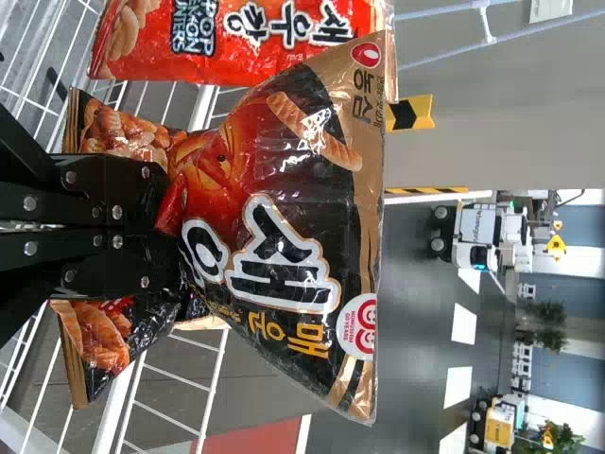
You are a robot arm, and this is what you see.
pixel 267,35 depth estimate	10 inches
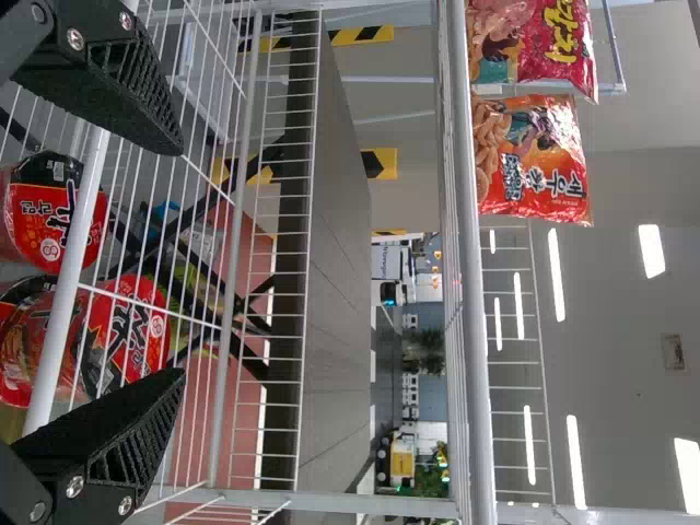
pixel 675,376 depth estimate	84 inches
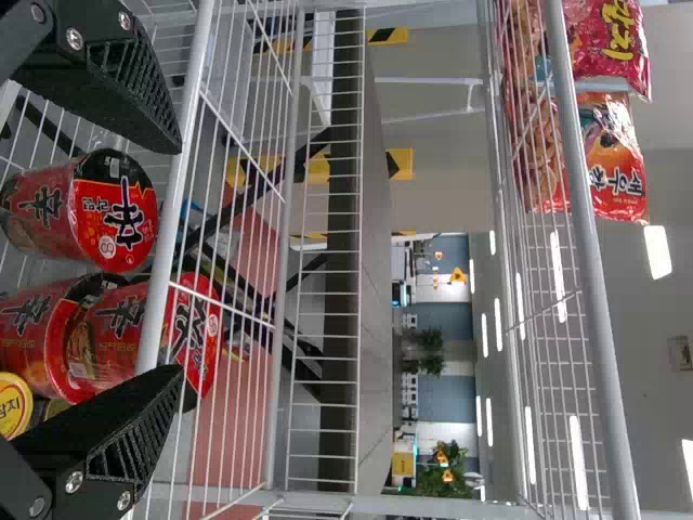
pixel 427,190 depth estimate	72 inches
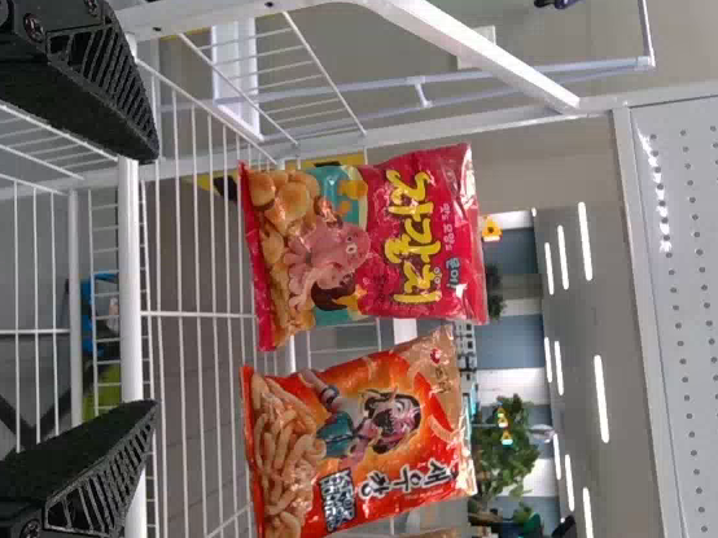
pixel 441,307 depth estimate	19 inches
